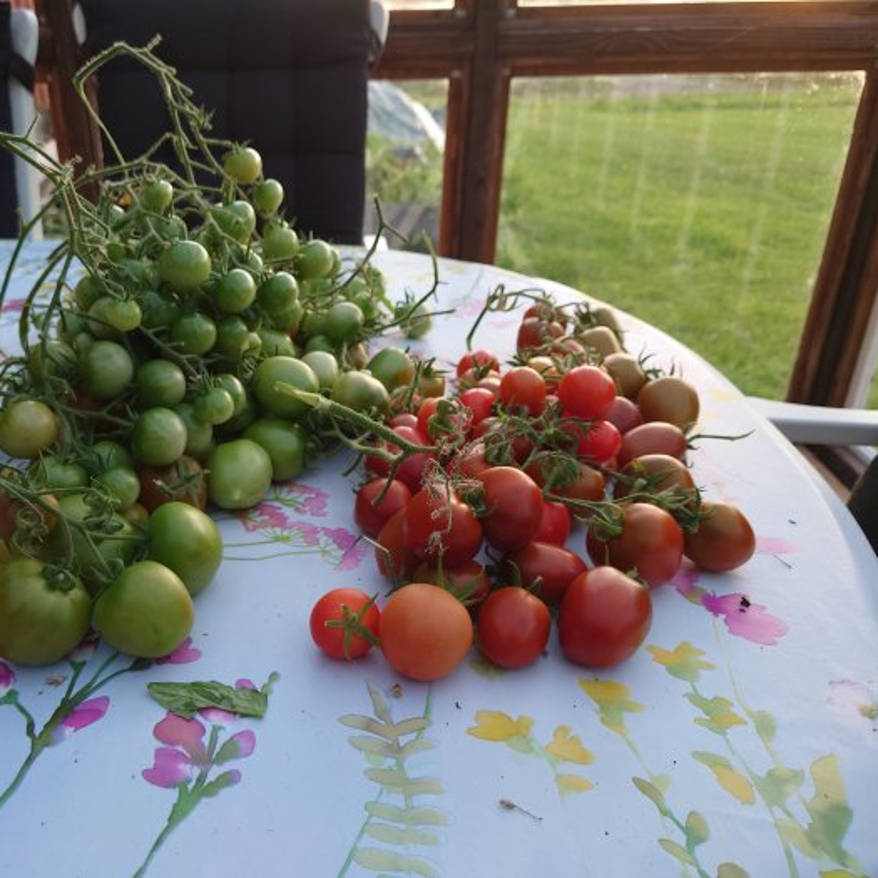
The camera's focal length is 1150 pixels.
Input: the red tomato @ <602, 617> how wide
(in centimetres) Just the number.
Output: 3.9
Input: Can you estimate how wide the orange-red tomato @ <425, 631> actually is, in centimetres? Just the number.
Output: 4.1
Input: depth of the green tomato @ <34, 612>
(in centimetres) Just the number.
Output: 50.2
